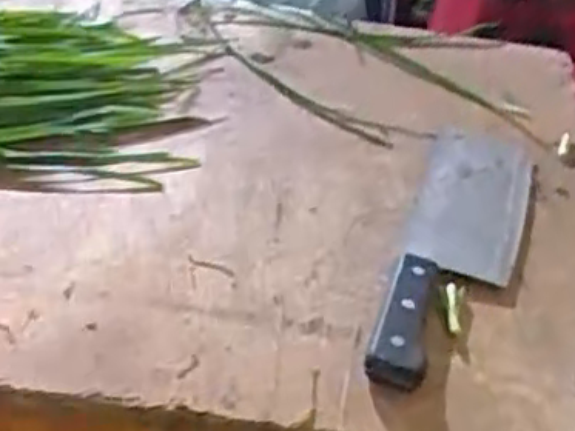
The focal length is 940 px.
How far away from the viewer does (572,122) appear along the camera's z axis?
2.428ft

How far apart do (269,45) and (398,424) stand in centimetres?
46.8

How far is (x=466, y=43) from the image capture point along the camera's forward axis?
888mm

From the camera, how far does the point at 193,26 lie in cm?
84.1

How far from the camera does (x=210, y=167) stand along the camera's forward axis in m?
0.653

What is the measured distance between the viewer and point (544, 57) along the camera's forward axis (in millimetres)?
859

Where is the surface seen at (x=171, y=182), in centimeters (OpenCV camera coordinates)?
(-7.7, -2.2, 62.9)

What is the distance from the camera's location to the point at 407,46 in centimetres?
86.0

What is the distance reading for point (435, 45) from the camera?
873 millimetres

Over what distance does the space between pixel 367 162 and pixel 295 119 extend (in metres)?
0.076

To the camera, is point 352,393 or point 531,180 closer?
point 352,393

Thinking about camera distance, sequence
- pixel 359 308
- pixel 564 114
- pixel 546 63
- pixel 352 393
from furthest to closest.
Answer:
pixel 546 63, pixel 564 114, pixel 359 308, pixel 352 393

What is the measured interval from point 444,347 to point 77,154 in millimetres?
286

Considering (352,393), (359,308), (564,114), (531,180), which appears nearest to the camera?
(352,393)

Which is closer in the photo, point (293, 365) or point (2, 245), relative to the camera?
point (293, 365)

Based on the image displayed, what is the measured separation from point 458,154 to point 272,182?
138 millimetres

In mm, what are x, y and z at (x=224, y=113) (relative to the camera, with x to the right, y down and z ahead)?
(-48, -78, 714)

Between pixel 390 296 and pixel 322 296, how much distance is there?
41mm

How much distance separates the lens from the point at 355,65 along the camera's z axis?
2.537ft

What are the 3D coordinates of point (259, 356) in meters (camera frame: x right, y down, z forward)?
(-0.015, 0.075, 0.506)

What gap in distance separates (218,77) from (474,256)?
0.285 m

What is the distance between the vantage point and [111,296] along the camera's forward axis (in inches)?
20.99

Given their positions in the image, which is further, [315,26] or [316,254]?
[315,26]
